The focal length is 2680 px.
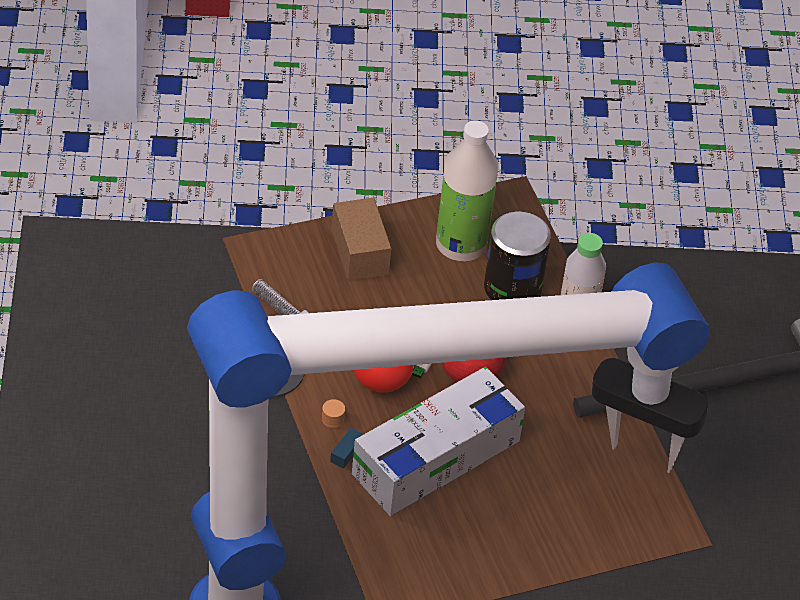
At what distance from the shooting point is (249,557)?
2894 millimetres

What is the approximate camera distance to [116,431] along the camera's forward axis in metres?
3.226

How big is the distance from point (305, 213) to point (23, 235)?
1.314m

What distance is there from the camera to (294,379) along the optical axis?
3.290 meters

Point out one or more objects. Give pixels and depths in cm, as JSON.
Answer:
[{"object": "block", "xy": [345, 448], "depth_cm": 320.8}, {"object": "cap", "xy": [333, 413], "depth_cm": 323.8}]

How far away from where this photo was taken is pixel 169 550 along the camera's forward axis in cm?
311.7

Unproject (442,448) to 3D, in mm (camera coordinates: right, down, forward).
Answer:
(50, 175, 3154)

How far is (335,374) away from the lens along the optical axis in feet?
10.845

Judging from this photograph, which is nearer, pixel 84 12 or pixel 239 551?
pixel 239 551

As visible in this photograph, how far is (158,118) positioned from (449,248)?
149.9 centimetres

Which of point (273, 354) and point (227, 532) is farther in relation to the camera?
point (227, 532)

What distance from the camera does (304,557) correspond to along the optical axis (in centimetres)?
312.4

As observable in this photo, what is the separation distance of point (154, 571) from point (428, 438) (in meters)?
0.357

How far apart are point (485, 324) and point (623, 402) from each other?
1.015 feet

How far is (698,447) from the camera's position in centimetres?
327.2

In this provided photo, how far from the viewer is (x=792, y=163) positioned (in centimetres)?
486.0

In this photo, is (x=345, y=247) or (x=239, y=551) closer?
(x=239, y=551)

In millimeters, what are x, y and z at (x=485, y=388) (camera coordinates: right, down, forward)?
(103, 106, 3218)
